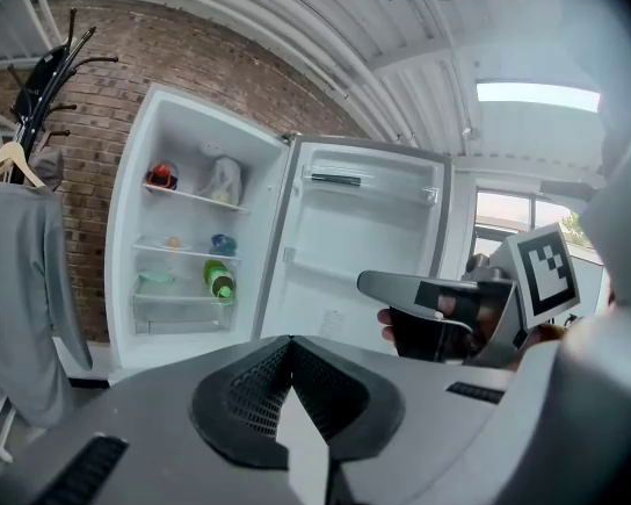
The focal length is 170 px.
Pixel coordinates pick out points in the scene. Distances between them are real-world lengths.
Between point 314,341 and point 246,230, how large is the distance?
0.660 meters

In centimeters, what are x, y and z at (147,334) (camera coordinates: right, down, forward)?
(-56.8, 29.3, 41.2)

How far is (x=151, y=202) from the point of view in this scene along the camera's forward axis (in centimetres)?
56.5

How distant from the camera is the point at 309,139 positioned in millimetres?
487

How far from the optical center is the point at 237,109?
2.744ft

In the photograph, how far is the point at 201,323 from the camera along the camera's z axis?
565 millimetres

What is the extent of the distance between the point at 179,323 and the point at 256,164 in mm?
691

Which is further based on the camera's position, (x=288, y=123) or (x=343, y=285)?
(x=288, y=123)

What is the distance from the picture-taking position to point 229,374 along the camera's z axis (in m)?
0.059

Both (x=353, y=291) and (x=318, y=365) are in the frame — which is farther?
(x=353, y=291)

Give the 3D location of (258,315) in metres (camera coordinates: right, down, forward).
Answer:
(-0.187, 0.210, 0.541)

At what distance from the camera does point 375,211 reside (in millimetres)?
449

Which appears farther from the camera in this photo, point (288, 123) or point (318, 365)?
point (288, 123)

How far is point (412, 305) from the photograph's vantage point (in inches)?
5.23

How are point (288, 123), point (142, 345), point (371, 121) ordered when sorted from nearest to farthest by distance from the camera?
point (142, 345) → point (288, 123) → point (371, 121)

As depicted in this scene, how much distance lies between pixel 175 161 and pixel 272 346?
2.994 ft

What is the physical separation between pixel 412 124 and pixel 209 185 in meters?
2.287

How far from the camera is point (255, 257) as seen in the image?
0.613 m

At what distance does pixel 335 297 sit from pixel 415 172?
0.410 metres

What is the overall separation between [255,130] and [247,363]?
60.0 centimetres

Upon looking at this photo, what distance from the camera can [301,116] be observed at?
45.88 inches

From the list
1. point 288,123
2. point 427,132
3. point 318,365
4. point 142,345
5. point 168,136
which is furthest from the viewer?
point 427,132

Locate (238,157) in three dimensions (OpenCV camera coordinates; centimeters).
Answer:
(-30.3, -38.7, 61.0)
